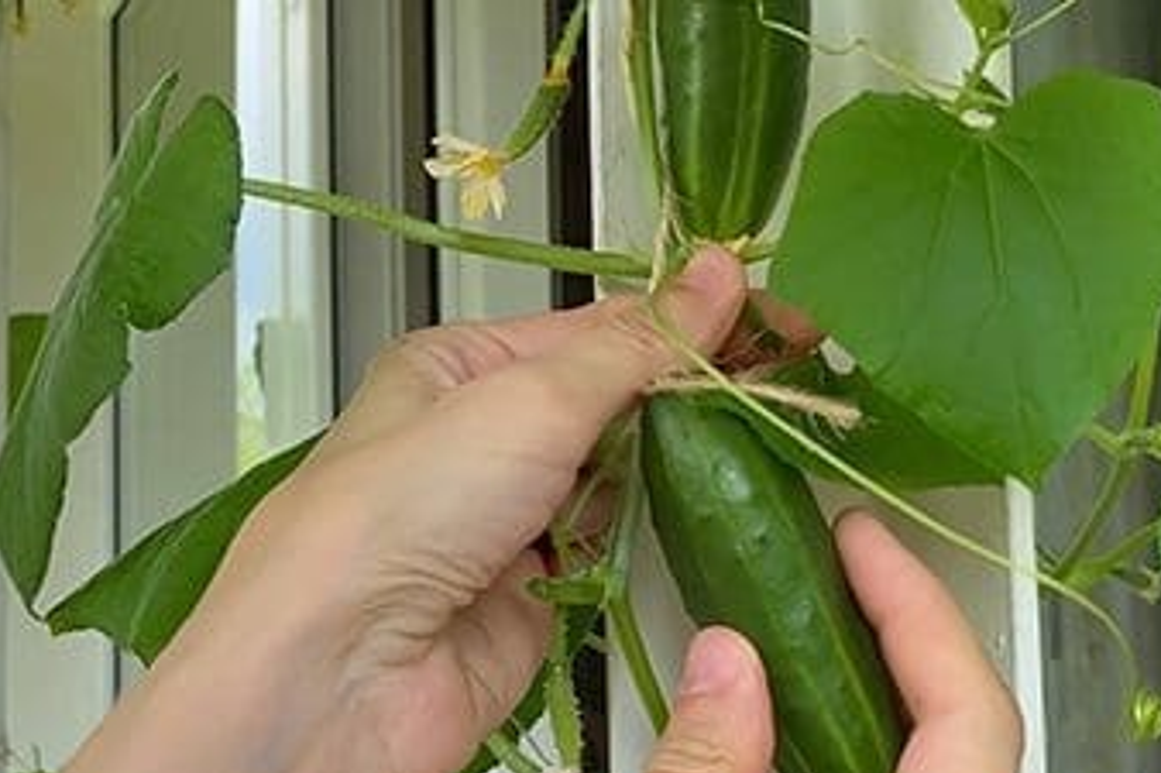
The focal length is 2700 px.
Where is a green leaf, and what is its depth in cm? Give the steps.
Pixel: (104, 304)
Edge pixels: (1, 551), (214, 104)
Size in the image = √((214 - 1)² + (551 - 104)²) = 495 px
Actual size ≈ 12.4 cm
Distance = focal length × actual size / size in the image = 2700 × 12.4 / 495 = 67.6 cm
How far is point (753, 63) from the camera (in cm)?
64.4
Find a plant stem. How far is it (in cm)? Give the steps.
Pixel: (455, 235)
Edge pixels: (242, 187), (647, 276)
Size in the image = √((647 - 242)² + (276 - 187)²) = 415 px
Actual size ≈ 10.3 cm
Distance = focal length × actual size / size in the image = 2700 × 10.3 / 415 = 67.0 cm
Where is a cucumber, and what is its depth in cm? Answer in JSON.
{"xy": [774, 602], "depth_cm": 62.5}
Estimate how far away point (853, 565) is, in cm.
63.6
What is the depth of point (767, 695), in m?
0.620
